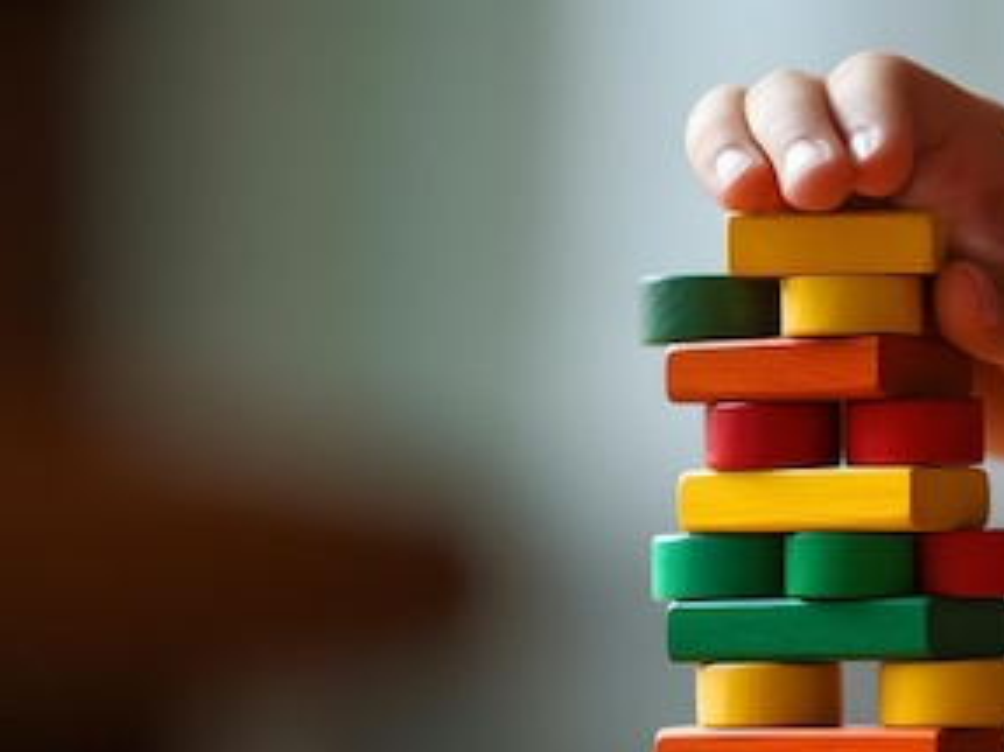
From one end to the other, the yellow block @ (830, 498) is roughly 4.8 cm.
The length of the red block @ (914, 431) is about 2.2 cm.
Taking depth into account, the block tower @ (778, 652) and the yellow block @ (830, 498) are 2.6 cm apart.
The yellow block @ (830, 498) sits 73.7 cm from the camera.
